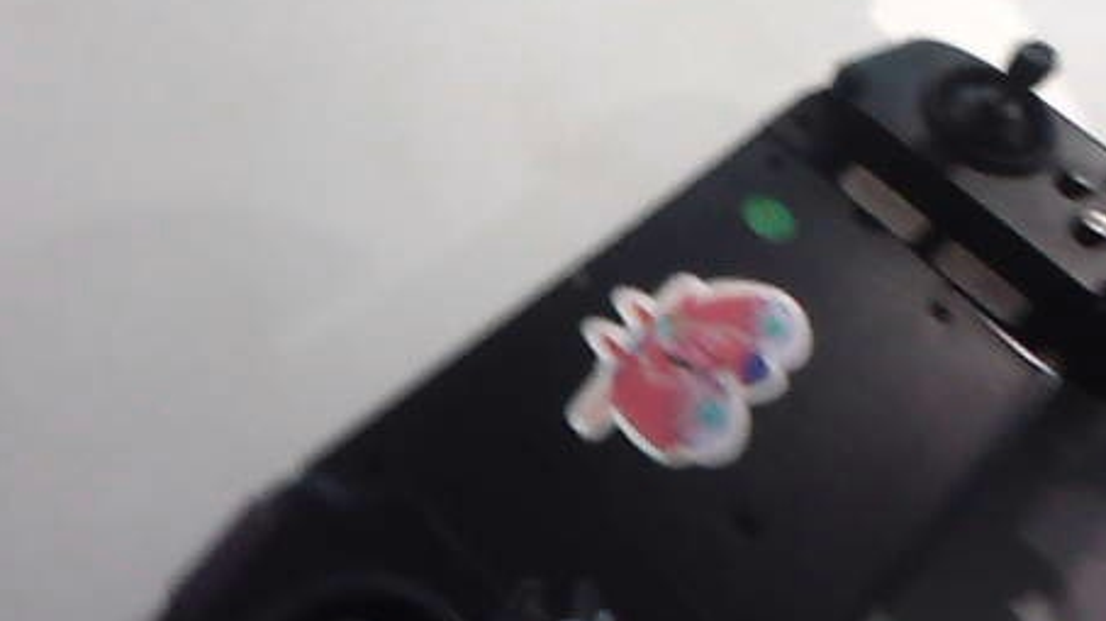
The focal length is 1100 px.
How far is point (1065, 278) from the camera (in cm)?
22.5
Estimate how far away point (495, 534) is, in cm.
16.9
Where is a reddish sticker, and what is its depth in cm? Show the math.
Location: (695, 351)
Opposite edges: (595, 351), (786, 388)
Apparent size = √((786 − 595)² + (388 − 351)²) = 195 px
Physical size ≈ 3.6 cm
Depth = focal length × physical size ÷ apparent size = 1100 × 3.6 ÷ 195 = 20.3 cm
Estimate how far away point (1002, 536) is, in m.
0.235
